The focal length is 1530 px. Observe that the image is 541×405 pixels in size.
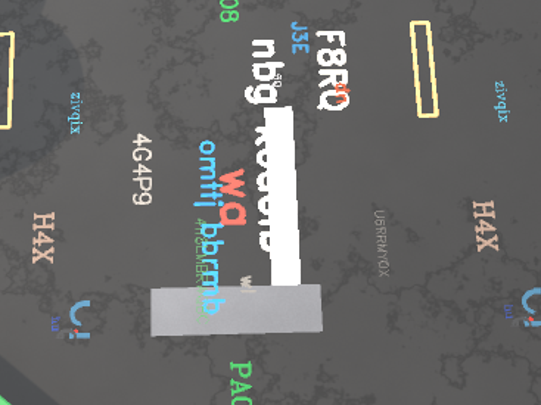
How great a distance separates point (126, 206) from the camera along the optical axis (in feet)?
1.95

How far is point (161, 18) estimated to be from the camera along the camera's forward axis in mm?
629

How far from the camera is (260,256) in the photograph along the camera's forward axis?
1.930 feet

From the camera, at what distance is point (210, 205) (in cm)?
59.6
